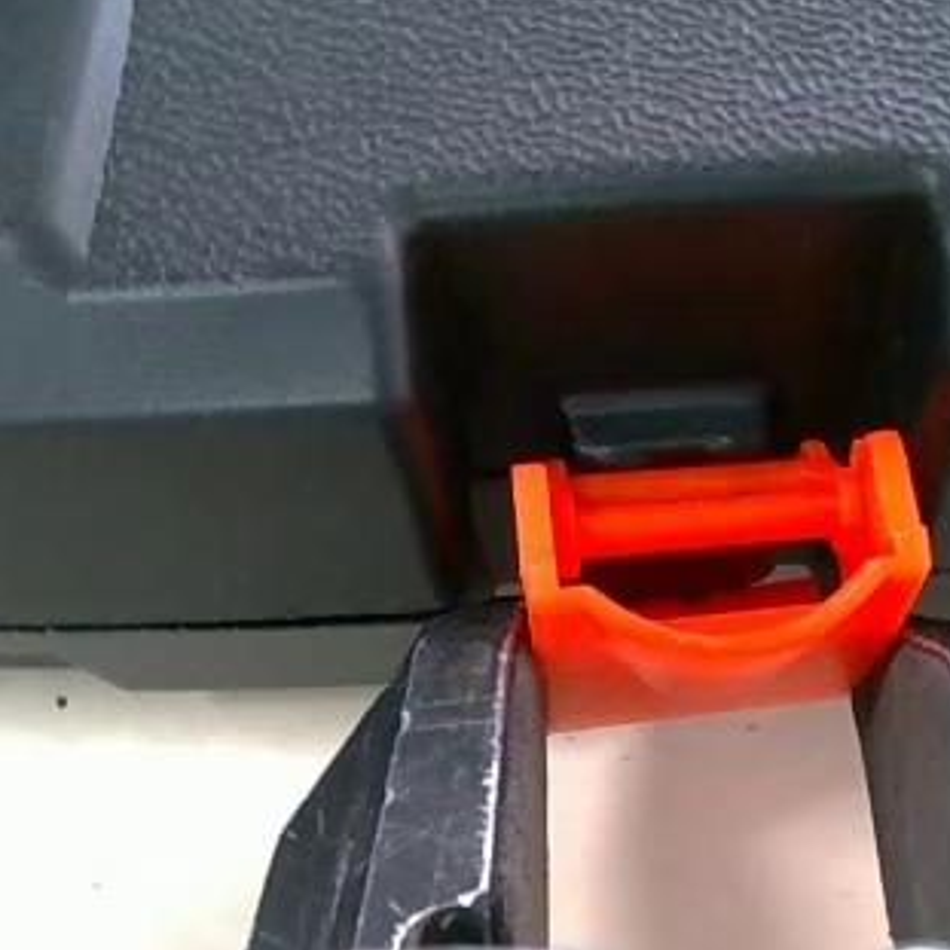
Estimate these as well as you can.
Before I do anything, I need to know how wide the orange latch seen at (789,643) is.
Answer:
2.8 cm
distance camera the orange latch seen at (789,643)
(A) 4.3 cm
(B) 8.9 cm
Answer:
B
